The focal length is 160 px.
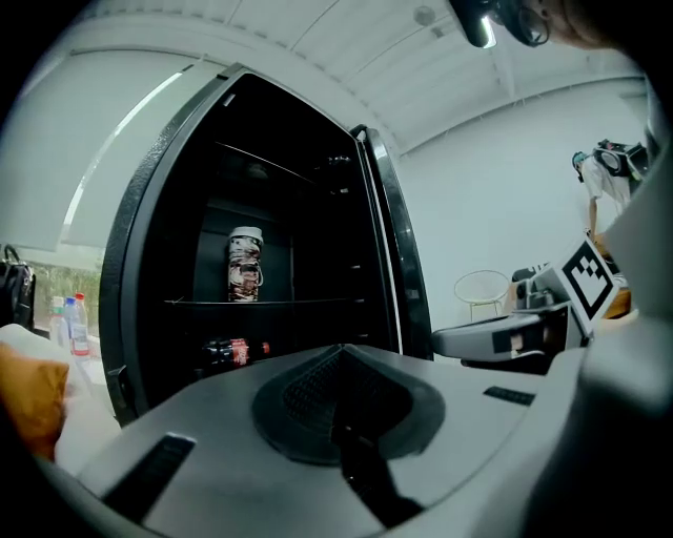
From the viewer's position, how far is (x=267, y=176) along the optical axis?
0.407 metres

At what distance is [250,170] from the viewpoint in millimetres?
379

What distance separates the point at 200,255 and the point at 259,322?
23.0cm

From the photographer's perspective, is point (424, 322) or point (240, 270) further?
point (240, 270)

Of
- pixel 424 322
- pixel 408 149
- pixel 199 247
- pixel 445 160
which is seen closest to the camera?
pixel 424 322

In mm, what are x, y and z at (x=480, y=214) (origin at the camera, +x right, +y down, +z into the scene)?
(1639, -622, 1417)

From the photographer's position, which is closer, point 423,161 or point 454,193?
point 454,193

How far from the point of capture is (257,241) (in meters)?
0.366

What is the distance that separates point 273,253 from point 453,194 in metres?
2.211

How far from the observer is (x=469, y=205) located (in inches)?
59.15

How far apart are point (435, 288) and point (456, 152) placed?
6.191 ft

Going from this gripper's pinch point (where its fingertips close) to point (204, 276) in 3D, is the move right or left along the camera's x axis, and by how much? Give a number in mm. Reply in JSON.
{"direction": "left", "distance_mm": 335}

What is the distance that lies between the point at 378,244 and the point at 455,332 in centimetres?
21.3

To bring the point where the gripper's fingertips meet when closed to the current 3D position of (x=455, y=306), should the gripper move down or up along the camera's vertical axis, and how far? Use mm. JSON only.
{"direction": "down", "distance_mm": 375}

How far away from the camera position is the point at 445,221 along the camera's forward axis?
1704 mm

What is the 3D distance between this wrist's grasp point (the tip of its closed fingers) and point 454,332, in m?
0.102

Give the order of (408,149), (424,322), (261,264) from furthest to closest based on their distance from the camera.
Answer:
(408,149) → (261,264) → (424,322)

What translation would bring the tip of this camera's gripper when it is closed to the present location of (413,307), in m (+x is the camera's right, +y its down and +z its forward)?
(0.124, 0.014, 0.146)

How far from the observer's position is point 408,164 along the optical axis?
209.3cm

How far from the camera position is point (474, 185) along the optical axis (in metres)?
1.445

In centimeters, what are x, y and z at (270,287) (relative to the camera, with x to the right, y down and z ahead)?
(-19.7, 5.5, 44.4)

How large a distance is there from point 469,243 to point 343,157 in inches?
73.53

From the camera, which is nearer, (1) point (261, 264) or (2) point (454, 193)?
(1) point (261, 264)

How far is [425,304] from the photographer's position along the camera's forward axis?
26.0 centimetres

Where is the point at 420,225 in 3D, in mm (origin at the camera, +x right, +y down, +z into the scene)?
(1089, -575, 1928)

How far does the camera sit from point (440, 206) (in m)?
1.756

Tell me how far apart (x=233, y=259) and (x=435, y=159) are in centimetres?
269.2
